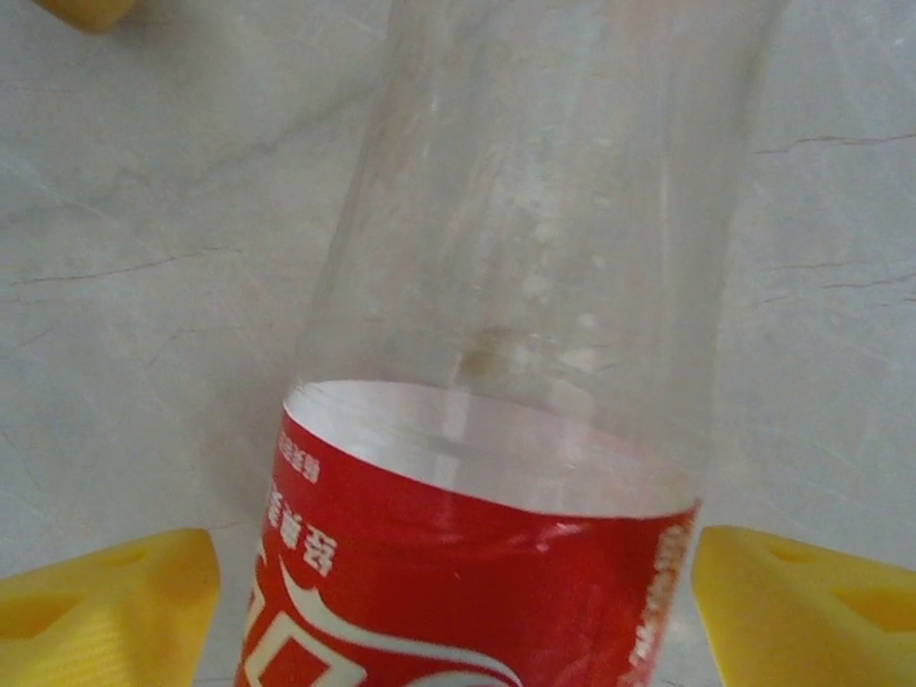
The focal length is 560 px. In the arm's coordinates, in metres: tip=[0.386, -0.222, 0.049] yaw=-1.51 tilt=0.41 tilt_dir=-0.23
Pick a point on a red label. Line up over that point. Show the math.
Red label: at (395, 580)
Where the gripper would land: (454, 558)
Gap right in the picture ≈ -0.010 m
Gap up in the picture ≈ 0.012 m, after correcting for the viewing angle (in raw pixels, the point is below the landing spot)
Picture right, in the arm's axes = (cos(yaw), sin(yaw)) = (cos(-1.51), sin(-1.51)) = (0.061, -0.998)
Picture up, in the arm's axes = (-sin(yaw), cos(yaw)) = (0.998, 0.061)
Move = gap right * picture right + gap up * picture up = -0.010 * (0.061, -0.998) + 0.012 * (0.998, 0.061) = (0.011, 0.011) m
New position = tip + move = (0.386, -0.222) + (0.011, 0.011) = (0.397, -0.211) m
Length of the move = sqrt(0.011^2 + 0.011^2) = 0.016 m
Lined up before moving (within 0.02 m)? 0.016 < 0.02, so yes
